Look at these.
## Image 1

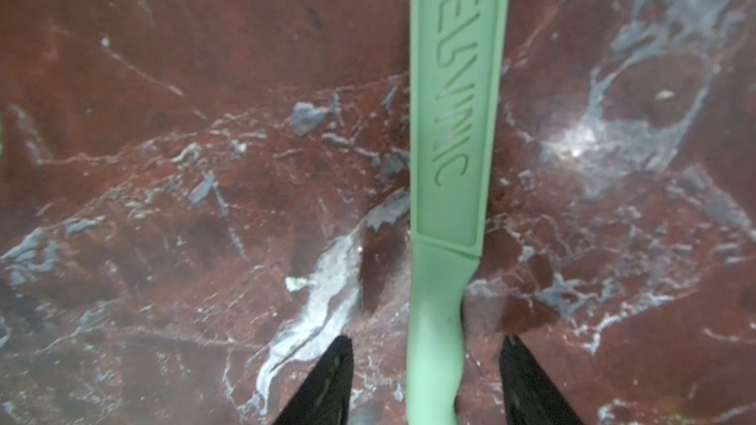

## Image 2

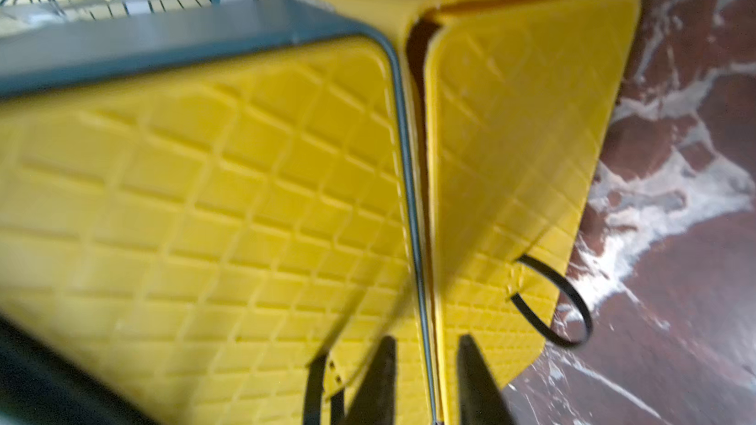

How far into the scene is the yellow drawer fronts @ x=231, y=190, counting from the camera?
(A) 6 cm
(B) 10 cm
A

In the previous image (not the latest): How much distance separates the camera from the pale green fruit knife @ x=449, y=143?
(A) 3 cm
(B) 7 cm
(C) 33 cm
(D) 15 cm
B

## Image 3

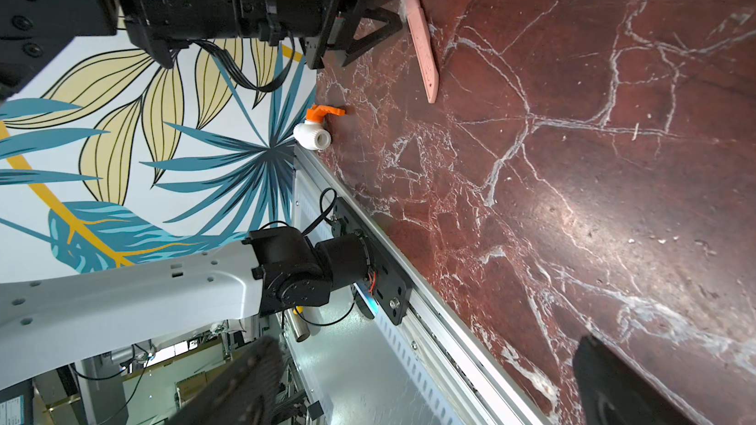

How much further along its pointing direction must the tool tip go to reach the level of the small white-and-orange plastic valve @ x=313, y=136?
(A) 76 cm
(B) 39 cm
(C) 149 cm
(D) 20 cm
B

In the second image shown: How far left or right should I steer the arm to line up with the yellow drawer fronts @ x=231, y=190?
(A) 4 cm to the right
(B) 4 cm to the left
B

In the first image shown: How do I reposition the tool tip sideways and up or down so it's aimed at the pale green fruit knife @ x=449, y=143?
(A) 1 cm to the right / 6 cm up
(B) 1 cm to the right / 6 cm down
A

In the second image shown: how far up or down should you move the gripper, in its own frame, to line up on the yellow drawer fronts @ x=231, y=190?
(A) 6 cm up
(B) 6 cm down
A

